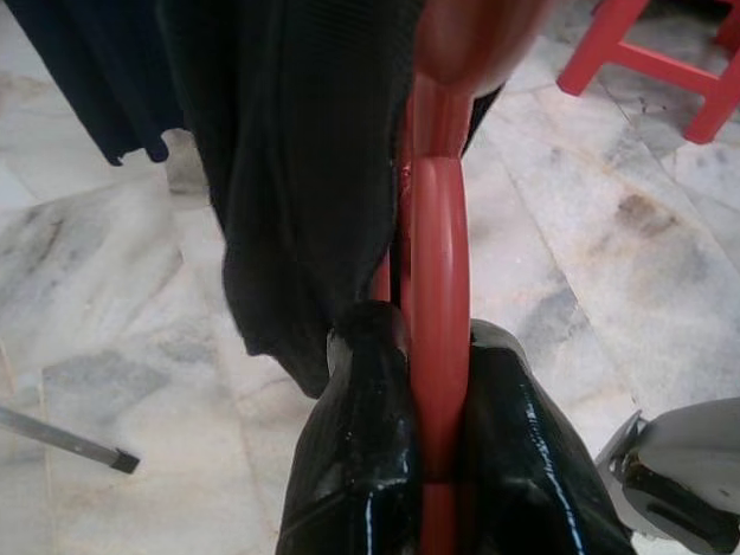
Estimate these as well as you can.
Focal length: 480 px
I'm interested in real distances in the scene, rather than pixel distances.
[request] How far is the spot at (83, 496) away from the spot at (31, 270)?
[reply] 40.4 cm
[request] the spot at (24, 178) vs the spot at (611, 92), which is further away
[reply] The spot at (611, 92)
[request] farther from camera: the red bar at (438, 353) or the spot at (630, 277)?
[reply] The spot at (630, 277)
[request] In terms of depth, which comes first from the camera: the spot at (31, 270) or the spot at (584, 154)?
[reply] The spot at (31, 270)
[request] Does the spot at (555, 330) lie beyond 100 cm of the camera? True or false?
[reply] False
